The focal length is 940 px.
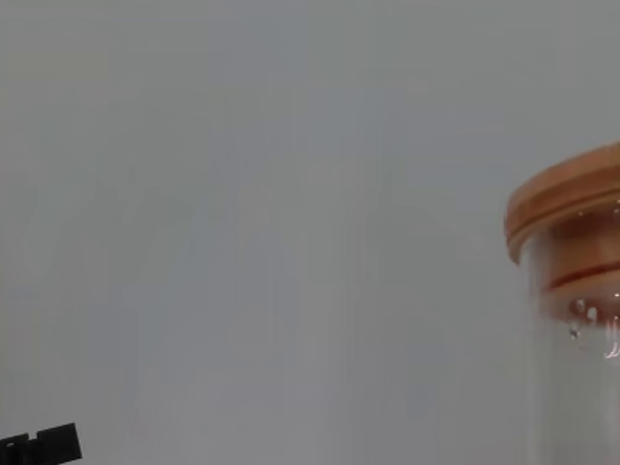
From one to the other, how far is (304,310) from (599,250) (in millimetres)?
191

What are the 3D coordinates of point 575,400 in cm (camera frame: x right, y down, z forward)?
(7.8, 4.9, 27.5)

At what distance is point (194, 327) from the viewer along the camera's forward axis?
0.427 m

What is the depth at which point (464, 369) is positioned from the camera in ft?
1.346

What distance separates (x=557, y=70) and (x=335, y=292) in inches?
5.53

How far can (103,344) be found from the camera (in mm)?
430

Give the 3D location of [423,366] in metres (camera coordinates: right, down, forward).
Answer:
(0.050, 0.059, 0.413)

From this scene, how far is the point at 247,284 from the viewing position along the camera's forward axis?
0.428m

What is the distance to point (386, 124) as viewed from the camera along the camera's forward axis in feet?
1.419

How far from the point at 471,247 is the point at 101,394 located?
180mm

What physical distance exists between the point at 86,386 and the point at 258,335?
0.269 feet

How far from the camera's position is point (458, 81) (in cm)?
43.1

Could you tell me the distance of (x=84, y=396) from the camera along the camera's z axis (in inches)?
16.78

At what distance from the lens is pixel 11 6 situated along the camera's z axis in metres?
0.466

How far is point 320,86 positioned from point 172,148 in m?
0.075

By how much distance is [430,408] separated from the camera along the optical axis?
409mm

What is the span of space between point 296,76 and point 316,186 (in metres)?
0.054

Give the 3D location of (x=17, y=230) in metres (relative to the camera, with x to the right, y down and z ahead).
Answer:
(-0.137, -0.001, 0.444)
